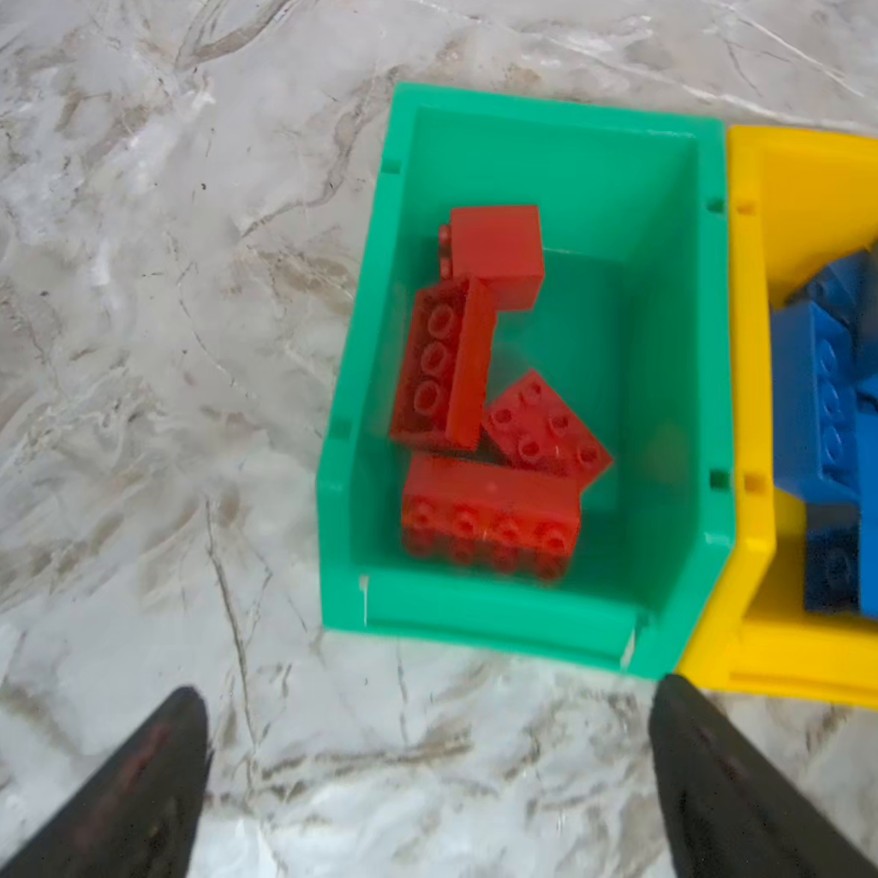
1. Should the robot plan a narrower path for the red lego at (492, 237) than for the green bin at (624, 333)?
yes
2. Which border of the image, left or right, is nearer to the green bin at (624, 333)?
right
